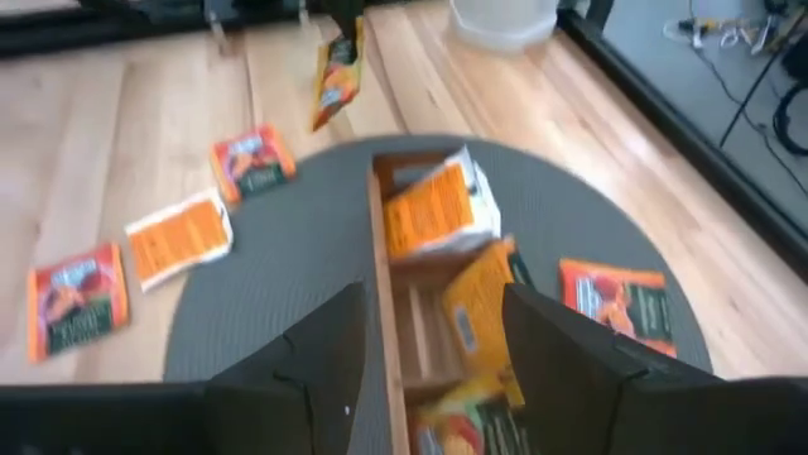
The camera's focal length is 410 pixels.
forward reach from the fingertips to the large orange sachet seen at (77,288) ... 17.1 cm
the large orange sachet seen at (77,288) sideways correction ... left: 25.1 cm
